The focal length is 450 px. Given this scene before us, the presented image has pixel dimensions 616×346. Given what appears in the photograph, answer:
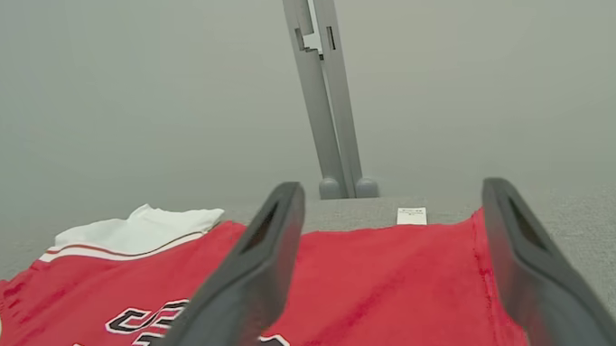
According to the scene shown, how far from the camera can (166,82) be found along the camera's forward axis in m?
0.815

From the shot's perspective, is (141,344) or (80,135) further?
(80,135)

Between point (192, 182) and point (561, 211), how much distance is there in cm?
69.0

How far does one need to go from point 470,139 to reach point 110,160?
677mm

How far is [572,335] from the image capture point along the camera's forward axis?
6.5 centimetres

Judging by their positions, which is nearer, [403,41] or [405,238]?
[405,238]

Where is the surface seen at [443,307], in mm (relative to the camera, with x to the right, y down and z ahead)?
(89, 89, 287)

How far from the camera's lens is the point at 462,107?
68.5 cm

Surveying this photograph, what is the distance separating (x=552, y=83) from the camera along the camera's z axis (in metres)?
0.631

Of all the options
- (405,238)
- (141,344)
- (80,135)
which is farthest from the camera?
(80,135)

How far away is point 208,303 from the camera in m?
0.078

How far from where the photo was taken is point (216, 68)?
78.0cm

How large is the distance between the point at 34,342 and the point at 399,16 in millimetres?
572

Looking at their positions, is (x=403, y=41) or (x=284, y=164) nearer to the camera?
(x=403, y=41)

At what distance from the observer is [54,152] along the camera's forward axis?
0.946 metres

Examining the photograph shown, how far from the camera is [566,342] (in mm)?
65

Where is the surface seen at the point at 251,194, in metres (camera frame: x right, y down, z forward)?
(-0.103, 0.041, 0.877)

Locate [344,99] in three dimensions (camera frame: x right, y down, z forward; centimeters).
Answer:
(6.2, -12.1, 73.5)

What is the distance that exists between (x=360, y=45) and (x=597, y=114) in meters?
0.384

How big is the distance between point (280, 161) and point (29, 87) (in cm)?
48.3

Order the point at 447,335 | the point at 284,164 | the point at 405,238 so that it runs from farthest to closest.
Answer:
the point at 284,164, the point at 405,238, the point at 447,335

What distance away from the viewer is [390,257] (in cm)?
35.1

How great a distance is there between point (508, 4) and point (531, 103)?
156 millimetres
